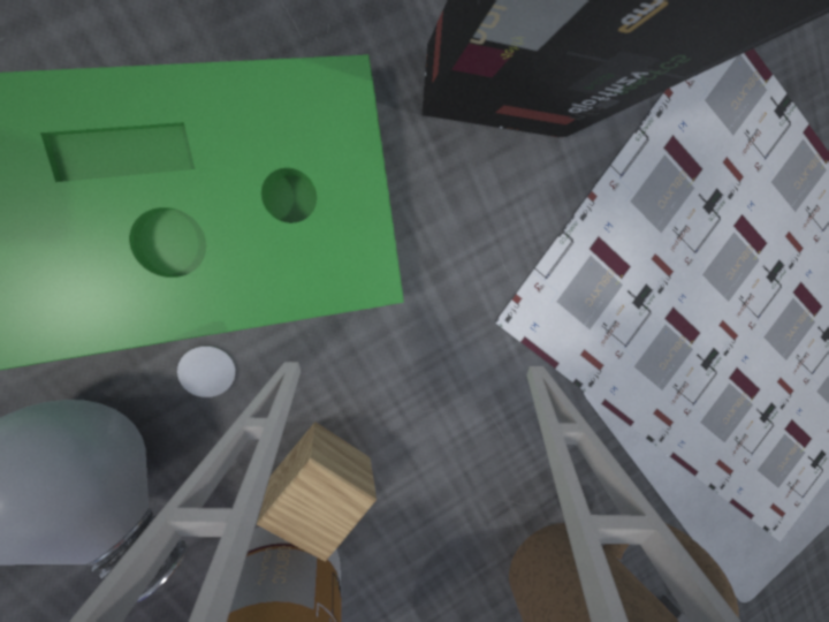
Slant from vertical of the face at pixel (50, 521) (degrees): 60
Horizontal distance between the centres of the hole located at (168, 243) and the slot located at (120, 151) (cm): 3.6
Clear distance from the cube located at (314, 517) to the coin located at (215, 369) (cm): 4.4
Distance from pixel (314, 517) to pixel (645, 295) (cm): 21.5
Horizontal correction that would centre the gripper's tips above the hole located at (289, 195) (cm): 7.1
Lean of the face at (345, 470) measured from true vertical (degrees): 0
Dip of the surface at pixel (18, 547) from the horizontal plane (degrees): 22
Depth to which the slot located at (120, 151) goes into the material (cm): 0.4
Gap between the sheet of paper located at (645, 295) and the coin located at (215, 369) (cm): 13.5
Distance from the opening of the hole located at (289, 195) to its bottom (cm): 1.8
